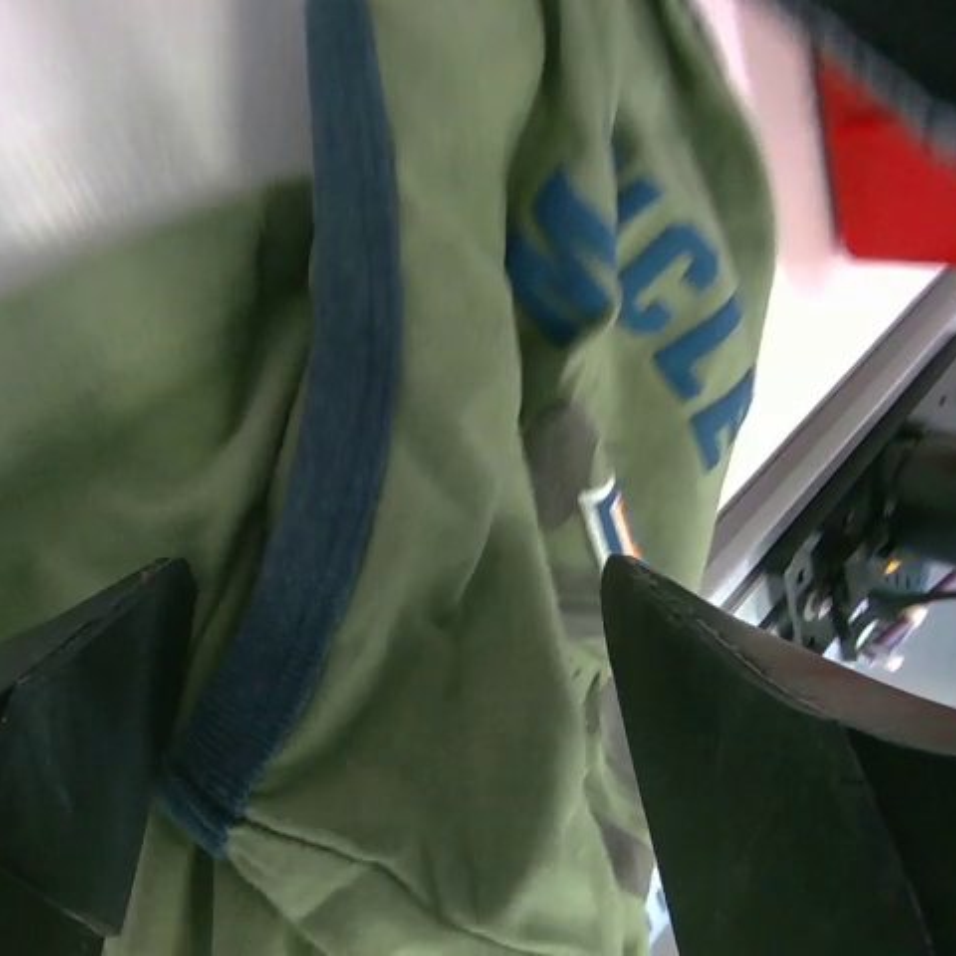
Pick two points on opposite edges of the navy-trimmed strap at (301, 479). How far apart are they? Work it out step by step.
Physical size ≈ 12.4 cm
Opposite edges: (238, 821), (378, 67)
Apparent size = sqrt((378 - 238)^2 + (821 - 67)^2) = 767 px
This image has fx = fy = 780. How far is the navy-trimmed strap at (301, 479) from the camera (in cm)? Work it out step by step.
Distance from the camera = focal length * physical size / apparent size = 780 * 12.4 / 767 = 12.6 cm
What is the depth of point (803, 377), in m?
0.32
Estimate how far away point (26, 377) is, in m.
0.14
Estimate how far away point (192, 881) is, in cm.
13.2
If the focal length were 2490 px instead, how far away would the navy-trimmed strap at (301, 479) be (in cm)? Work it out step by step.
Distance from the camera = focal length * physical size / apparent size = 2490 * 12.4 / 767 = 40.3 cm
